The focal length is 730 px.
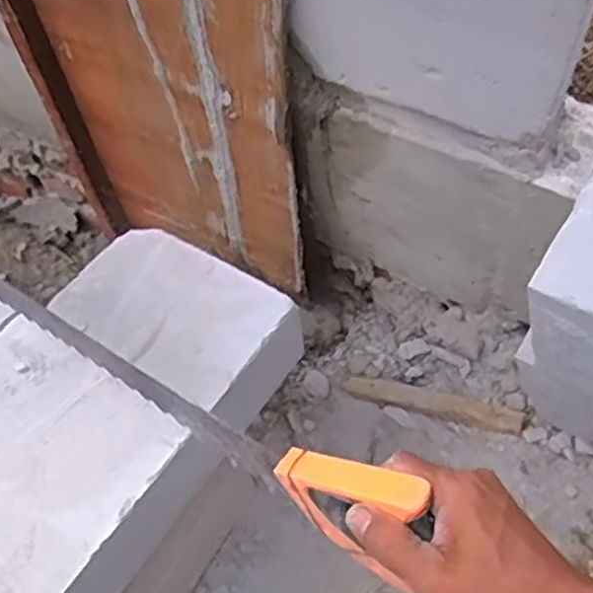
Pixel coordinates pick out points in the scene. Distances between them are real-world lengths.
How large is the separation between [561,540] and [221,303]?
46.4cm

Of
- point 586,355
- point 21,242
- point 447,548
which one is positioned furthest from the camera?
point 21,242

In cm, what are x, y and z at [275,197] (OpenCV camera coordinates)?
(-2.1, -10.5, 77.9)

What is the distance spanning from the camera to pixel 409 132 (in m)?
0.635

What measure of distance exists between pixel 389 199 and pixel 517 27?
25.6 centimetres

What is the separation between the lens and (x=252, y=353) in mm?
646

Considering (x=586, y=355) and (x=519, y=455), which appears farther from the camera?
(x=519, y=455)

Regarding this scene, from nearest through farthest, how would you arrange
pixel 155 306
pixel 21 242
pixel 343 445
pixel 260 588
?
pixel 155 306 < pixel 260 588 < pixel 343 445 < pixel 21 242

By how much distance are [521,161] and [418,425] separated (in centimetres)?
39.5

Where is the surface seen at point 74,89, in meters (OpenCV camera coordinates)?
(-0.233, -0.220, 0.796)

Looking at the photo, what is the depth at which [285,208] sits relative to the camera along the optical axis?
30.89 inches

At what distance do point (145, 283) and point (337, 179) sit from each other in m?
0.217

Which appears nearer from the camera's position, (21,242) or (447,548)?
(447,548)

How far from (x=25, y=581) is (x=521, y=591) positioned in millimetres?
365

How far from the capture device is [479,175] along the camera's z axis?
633 millimetres

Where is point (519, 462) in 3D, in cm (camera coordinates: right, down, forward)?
(26.4, 19.6, 85.4)

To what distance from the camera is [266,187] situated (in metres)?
0.772

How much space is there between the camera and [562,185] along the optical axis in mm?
605

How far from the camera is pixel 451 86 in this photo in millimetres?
583

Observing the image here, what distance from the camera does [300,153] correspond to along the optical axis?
0.726 metres

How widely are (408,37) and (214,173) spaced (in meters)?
0.300

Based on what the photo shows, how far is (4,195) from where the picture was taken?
1146 mm

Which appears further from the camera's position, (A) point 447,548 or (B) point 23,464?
(B) point 23,464
